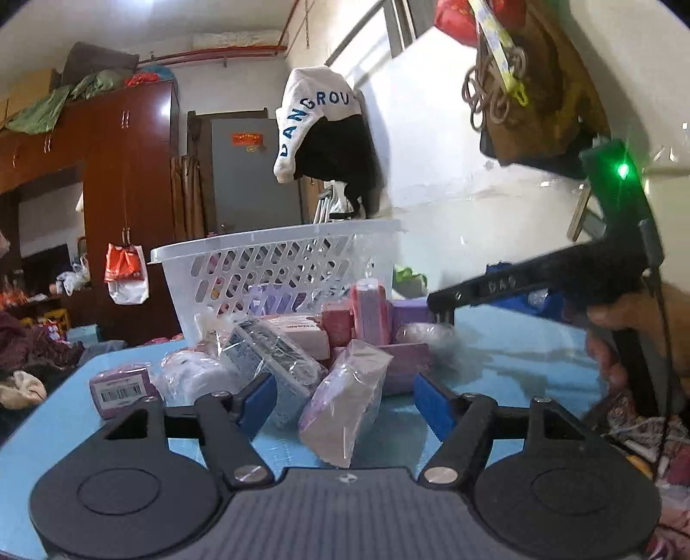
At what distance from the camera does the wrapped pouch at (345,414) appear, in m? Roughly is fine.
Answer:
0.15 meters
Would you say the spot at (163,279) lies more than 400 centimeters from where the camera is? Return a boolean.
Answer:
False
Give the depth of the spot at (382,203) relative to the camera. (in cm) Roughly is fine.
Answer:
144 centimeters
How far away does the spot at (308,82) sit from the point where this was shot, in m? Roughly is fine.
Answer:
1.22 meters
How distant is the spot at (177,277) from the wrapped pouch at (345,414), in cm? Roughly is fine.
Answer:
24 centimeters
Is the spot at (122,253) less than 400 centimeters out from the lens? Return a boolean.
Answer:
True
